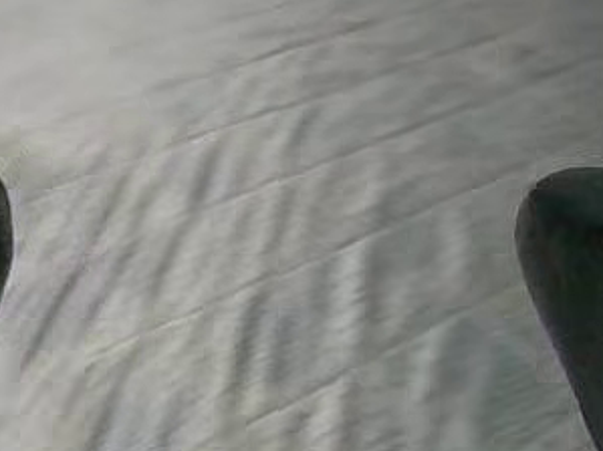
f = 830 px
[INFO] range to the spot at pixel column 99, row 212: 25.7 inches
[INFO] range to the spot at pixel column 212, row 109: 30.6 inches
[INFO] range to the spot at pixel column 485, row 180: 27.7 inches
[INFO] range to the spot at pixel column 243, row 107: 30.7 inches
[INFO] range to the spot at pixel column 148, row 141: 28.9 inches
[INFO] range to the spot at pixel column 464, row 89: 32.2 inches
